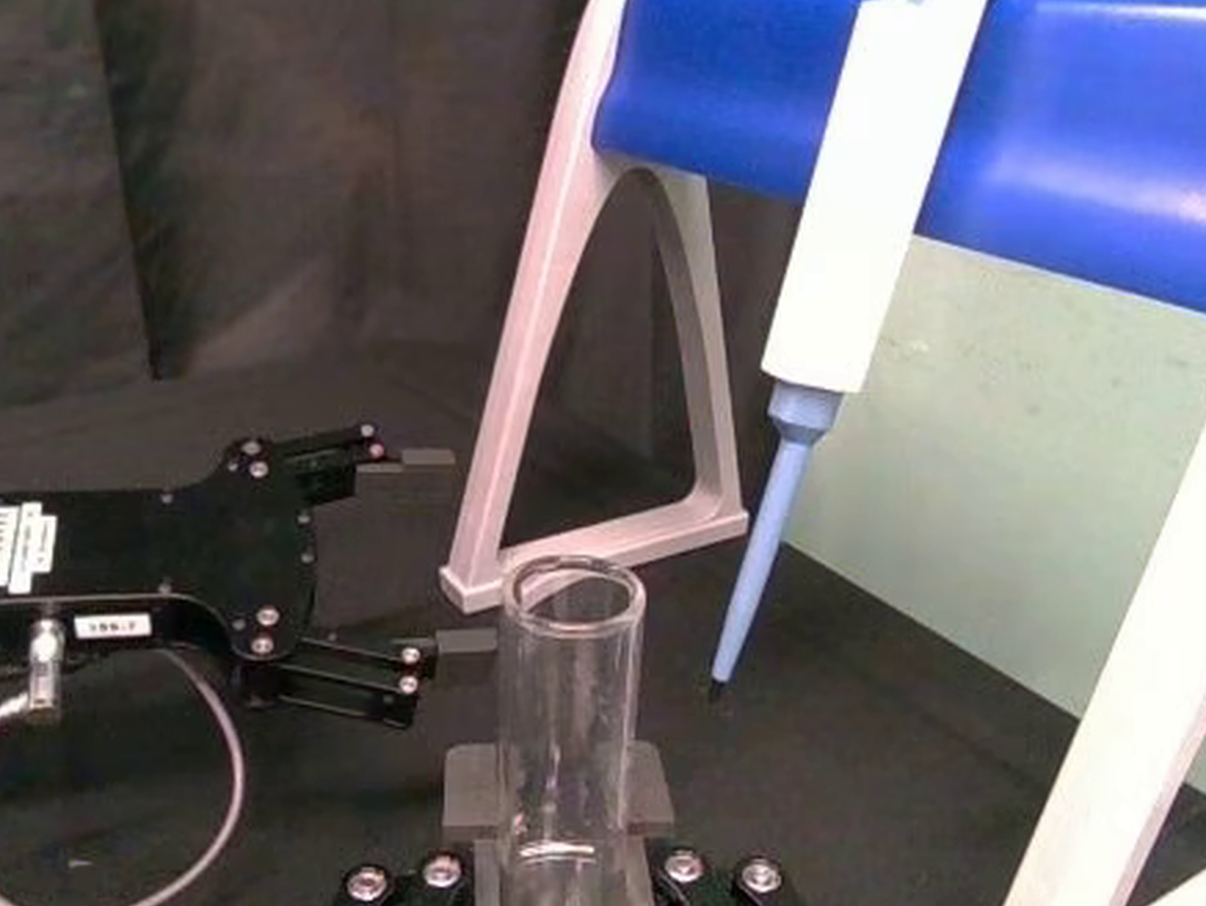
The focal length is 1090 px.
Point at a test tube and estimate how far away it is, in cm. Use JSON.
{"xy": [572, 609], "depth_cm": 14.2}
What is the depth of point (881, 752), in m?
0.423
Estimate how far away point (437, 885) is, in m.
0.139
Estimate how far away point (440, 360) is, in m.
0.804
